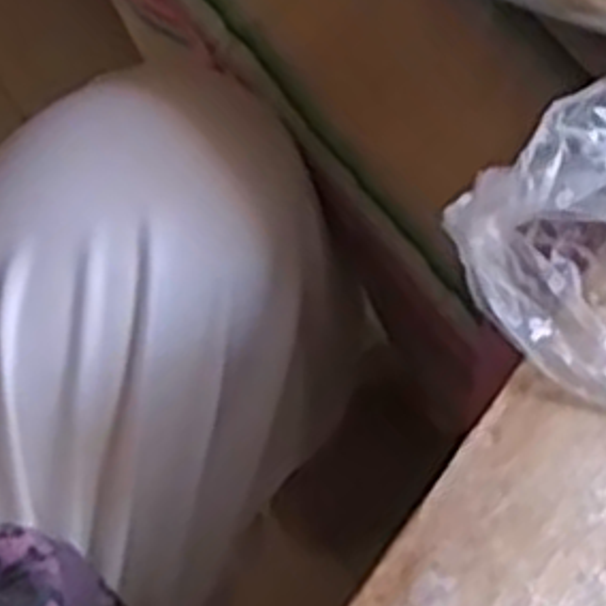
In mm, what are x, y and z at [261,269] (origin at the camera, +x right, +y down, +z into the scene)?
(-14, -12, 458)

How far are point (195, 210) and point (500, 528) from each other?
6.69 inches

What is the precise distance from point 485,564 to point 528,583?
0.036 feet

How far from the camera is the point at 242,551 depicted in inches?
19.88

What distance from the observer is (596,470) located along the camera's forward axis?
1.039ft

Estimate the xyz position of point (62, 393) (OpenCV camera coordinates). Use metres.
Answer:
(-0.075, 0.028, 0.432)

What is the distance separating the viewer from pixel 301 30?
0.511m

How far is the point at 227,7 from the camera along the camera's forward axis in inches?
20.87

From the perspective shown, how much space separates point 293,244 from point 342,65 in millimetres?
77

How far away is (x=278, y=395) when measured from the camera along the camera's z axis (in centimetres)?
48.1

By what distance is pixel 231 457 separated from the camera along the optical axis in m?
0.474

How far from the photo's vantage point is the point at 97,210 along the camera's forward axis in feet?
1.416

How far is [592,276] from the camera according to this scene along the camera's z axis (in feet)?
1.089

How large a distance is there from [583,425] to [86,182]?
190 mm

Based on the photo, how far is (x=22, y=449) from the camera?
42.9 cm

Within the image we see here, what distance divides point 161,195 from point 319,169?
9.9cm

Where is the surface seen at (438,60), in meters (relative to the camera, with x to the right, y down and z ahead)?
(0.048, -0.087, 0.471)
